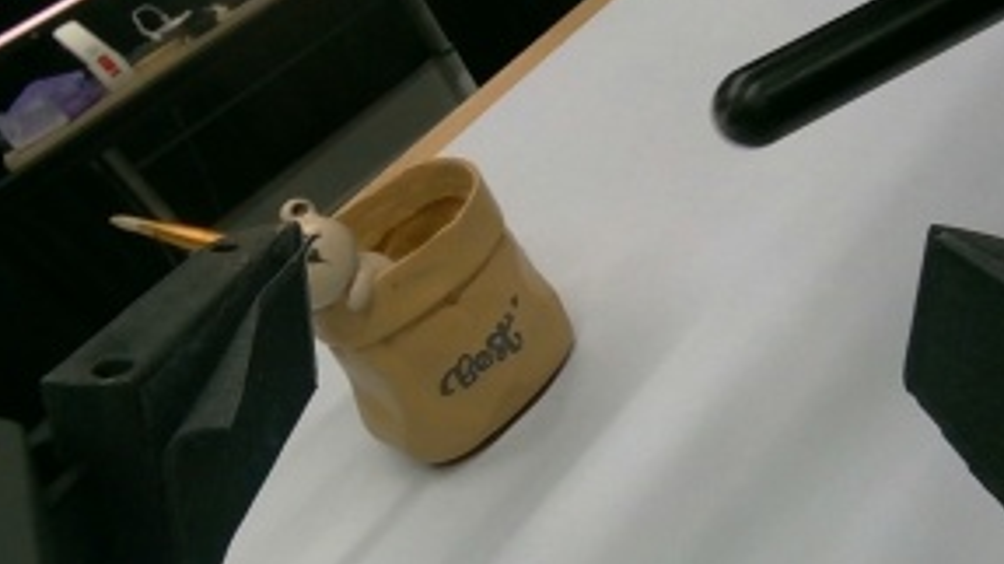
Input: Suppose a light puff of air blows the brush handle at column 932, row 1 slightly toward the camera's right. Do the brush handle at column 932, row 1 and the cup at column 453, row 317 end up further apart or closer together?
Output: Further apart.
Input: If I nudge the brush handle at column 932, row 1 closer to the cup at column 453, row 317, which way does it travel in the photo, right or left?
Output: Left.
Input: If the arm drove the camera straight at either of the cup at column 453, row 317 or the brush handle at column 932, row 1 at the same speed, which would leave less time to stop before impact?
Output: The brush handle.
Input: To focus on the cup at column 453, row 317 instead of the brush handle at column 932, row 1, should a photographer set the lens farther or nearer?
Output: Farther.
